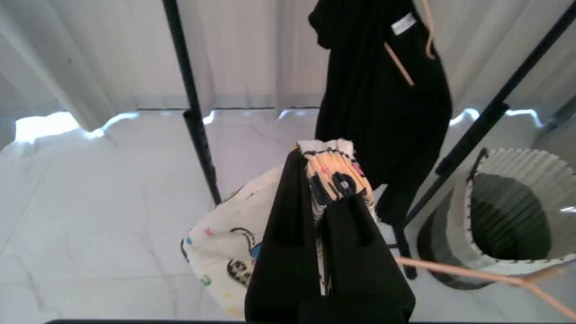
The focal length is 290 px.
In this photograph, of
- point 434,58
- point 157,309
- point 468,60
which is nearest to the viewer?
point 434,58

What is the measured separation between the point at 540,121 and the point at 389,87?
1.753 meters

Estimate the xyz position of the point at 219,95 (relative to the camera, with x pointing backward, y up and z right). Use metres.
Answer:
(-1.608, 0.375, -0.367)

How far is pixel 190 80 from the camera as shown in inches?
22.82

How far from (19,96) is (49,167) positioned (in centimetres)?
34.6

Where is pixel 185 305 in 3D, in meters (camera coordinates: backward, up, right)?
(-1.078, -0.525, -0.371)

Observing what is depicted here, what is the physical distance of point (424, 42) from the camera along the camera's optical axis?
0.465m

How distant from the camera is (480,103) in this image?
5.368 feet

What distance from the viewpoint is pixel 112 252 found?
116.6 centimetres

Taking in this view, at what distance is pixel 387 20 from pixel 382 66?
7.9 cm

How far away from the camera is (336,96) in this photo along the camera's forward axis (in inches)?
27.69

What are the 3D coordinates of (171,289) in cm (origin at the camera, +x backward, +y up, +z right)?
(-110.4, -47.5, -43.4)

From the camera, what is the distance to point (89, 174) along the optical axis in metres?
1.359

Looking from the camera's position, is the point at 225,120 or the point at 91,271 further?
the point at 225,120

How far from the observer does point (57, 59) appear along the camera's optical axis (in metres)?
1.153

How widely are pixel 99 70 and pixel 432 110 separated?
4.715ft

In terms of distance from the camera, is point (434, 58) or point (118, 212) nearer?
point (434, 58)

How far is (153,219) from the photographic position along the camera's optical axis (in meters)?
1.257

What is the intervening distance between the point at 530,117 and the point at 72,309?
8.091 ft

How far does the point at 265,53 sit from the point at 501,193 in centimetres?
118.2

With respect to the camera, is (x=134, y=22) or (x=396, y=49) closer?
(x=396, y=49)

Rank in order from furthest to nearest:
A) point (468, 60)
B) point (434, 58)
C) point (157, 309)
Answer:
point (468, 60)
point (157, 309)
point (434, 58)

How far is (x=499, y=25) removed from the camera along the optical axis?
4.055 feet
